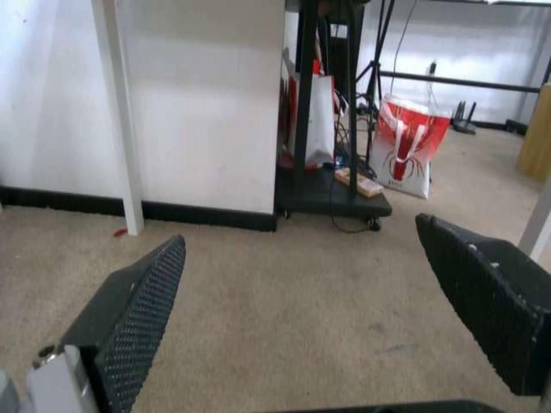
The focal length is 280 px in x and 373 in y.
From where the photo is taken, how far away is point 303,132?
92.9 cm

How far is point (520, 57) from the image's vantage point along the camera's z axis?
8.534ft

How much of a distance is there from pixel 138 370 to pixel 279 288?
642 mm

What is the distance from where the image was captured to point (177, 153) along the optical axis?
0.84m

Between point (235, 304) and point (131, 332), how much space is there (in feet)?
1.98

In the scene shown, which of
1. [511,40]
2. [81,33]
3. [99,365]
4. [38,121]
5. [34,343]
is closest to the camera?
[99,365]

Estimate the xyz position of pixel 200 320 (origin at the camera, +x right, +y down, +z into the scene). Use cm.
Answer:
(-16.7, 18.1, 61.5)

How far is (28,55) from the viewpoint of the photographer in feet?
2.50

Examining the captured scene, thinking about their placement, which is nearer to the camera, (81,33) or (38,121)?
(81,33)

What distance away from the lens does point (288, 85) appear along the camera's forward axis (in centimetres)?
107.0

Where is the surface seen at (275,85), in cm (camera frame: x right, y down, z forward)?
(-0.3, -26.3, 77.5)

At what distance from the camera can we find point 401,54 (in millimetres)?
2613

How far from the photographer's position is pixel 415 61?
263.0cm

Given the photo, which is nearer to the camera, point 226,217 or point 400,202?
point 226,217

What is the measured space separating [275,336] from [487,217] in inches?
42.29

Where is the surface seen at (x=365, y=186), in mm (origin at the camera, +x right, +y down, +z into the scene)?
(325, -67, 1015)

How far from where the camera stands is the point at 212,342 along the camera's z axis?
57.5cm

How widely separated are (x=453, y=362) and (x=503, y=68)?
3.00 metres

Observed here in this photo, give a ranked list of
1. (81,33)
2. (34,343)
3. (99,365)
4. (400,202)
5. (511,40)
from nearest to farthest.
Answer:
(99,365), (34,343), (81,33), (400,202), (511,40)

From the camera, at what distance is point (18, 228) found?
0.82m

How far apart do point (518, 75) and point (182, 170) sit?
3.29 m

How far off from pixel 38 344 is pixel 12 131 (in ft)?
1.91

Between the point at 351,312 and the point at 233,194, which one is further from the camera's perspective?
the point at 233,194
